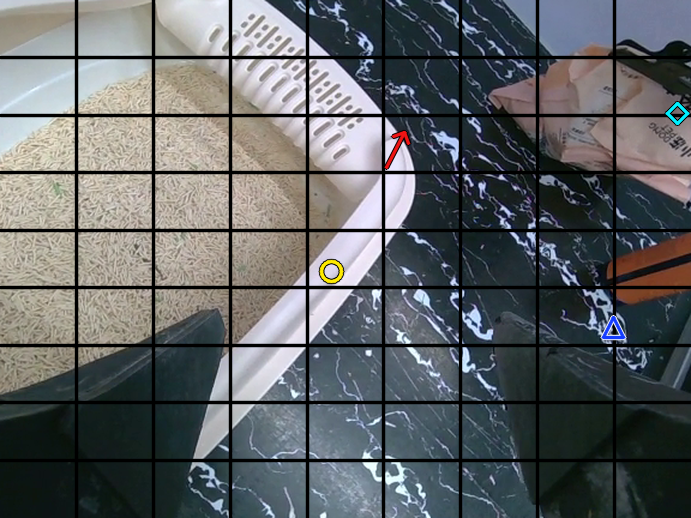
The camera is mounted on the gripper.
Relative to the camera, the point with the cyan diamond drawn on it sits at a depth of 18.8 in.
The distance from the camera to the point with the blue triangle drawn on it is 21.0 in.
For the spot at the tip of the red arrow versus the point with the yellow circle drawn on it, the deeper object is the spot at the tip of the red arrow.
